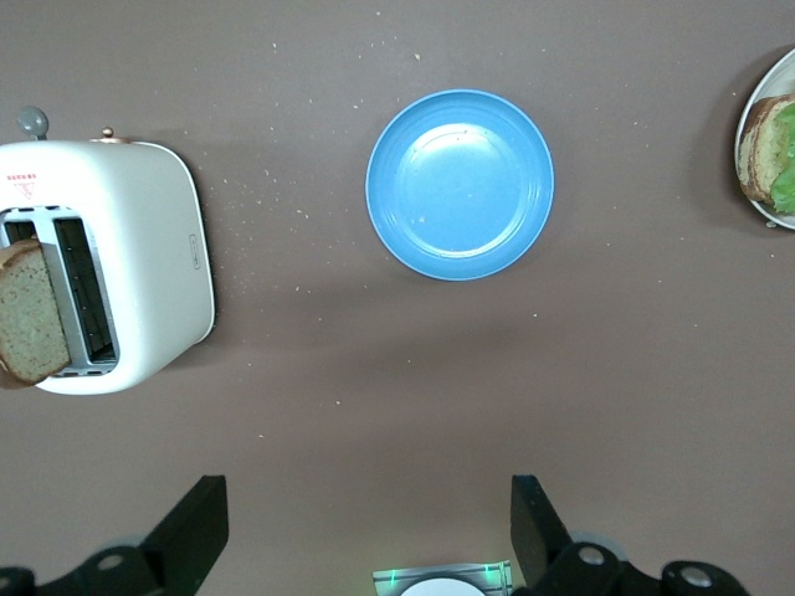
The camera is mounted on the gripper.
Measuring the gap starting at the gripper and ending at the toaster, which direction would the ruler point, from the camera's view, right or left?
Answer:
left
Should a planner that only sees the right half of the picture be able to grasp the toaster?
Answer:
no
